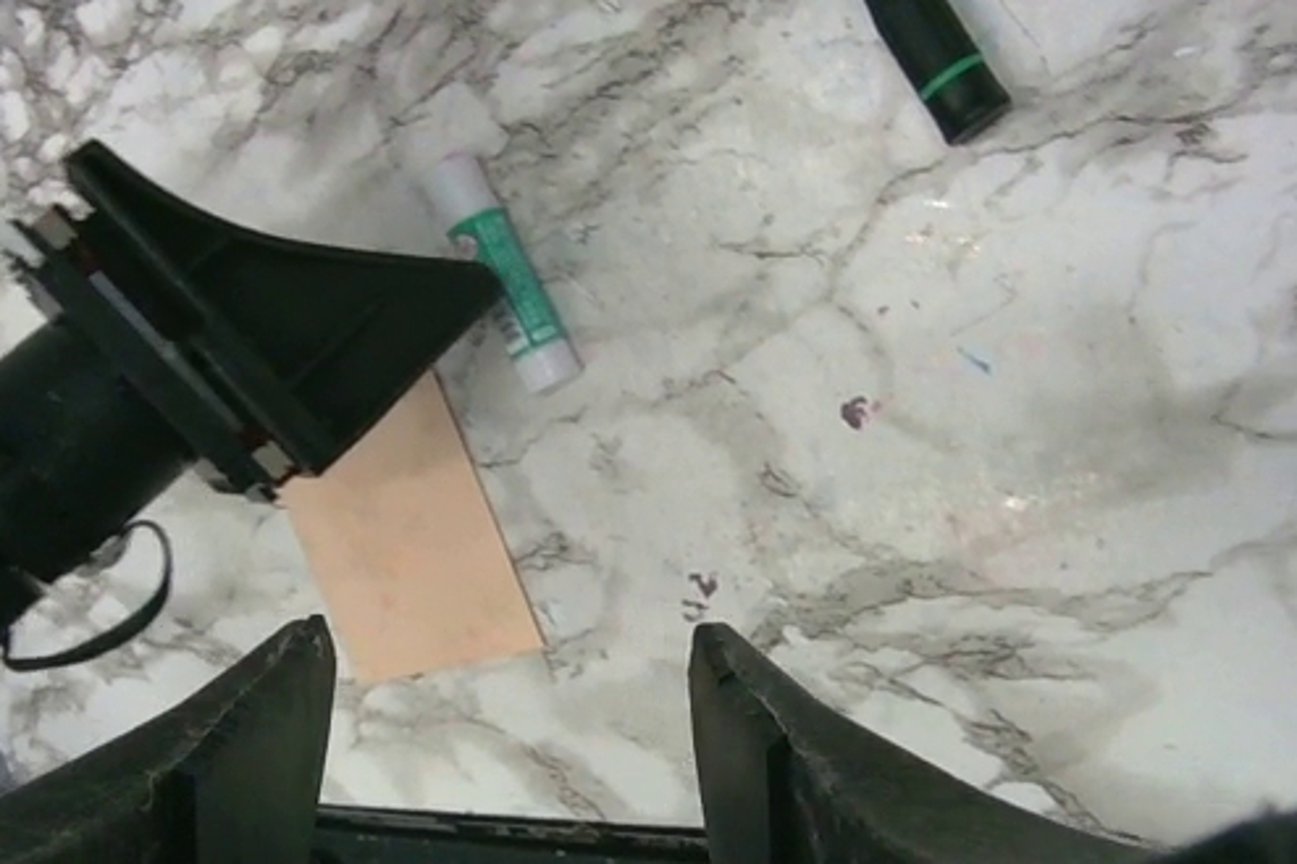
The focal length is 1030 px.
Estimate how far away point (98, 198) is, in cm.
25.3
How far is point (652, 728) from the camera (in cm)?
37.6
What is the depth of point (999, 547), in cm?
28.5
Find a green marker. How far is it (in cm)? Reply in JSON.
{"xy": [912, 11], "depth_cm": 24.4}
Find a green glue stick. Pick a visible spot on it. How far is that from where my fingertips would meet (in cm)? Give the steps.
Where the fingertips would meet: pixel (508, 652), depth ≈ 14.9 cm
Green glue stick: pixel (455, 187), depth ≈ 35.1 cm
Ahead = object depth - fingertip depth = 35.1 - 14.9 = 20.2 cm
Right of the fingertips ≈ -2.6 cm
Down from the fingertips ≈ -13.2 cm
Distance = √(ahead² + right² + down²) = √(20.2² + (-2.6)² + (-13.2)²) = 24.3 cm
